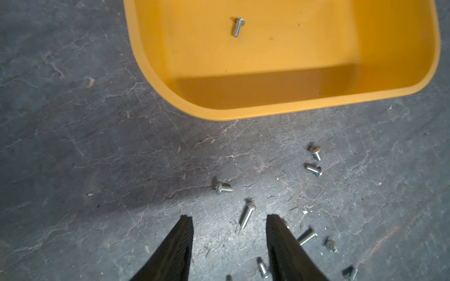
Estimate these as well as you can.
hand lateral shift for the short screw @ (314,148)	Right 4 in.
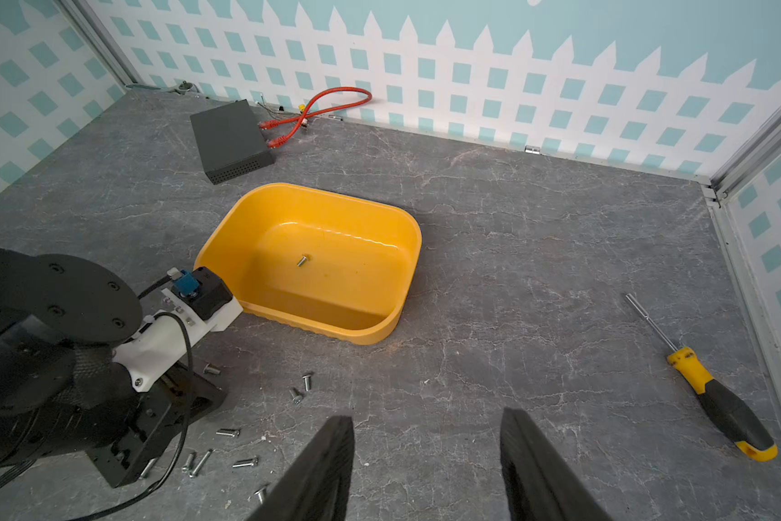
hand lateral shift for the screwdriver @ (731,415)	Right 12 in.
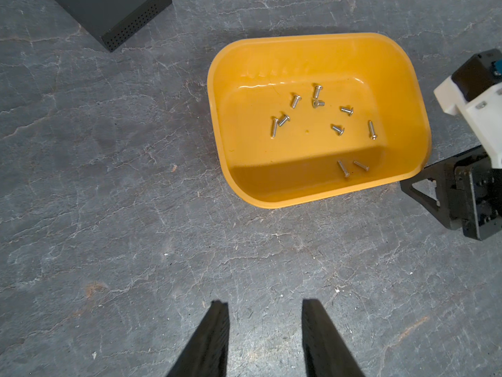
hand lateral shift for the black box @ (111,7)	Left 6 in.
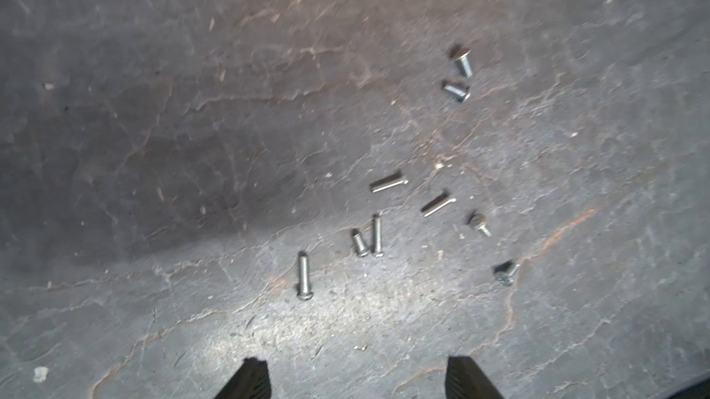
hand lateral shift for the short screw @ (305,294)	Left 1 in.
